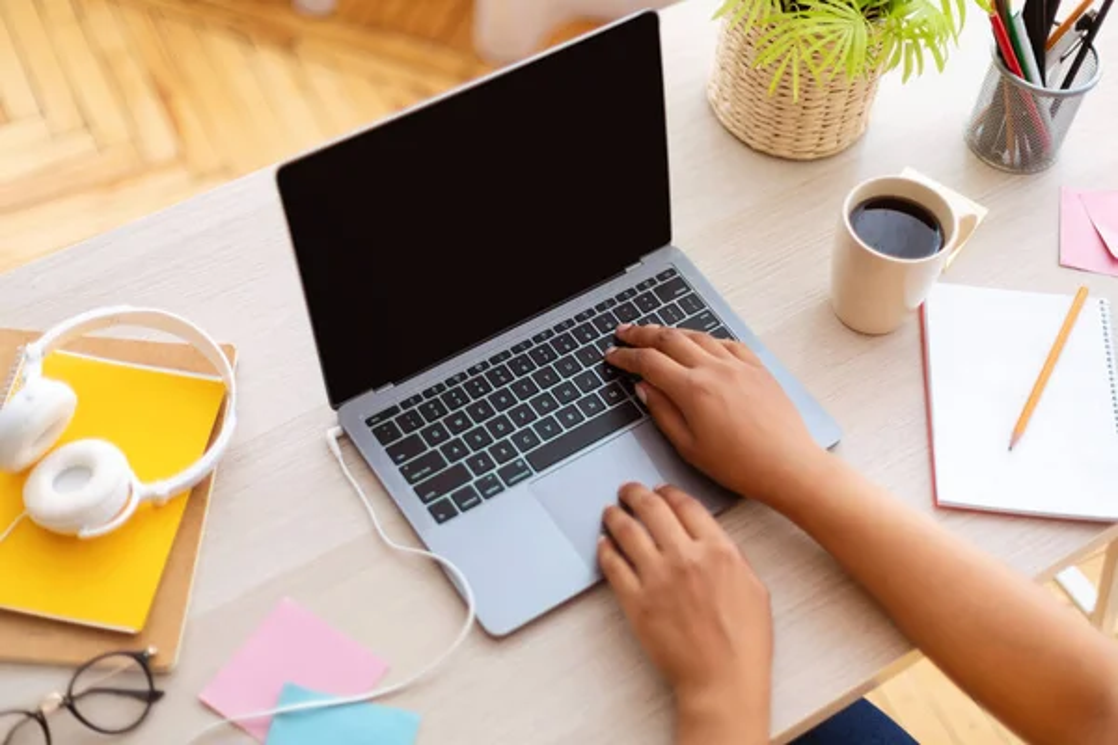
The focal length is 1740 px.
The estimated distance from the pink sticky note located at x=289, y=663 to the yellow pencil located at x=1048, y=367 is 0.62 m.
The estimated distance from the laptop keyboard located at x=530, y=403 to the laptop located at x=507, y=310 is 0.08 m.
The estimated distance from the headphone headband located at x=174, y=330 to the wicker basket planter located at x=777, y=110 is 0.53 m.
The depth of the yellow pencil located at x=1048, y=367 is 1.35 m.
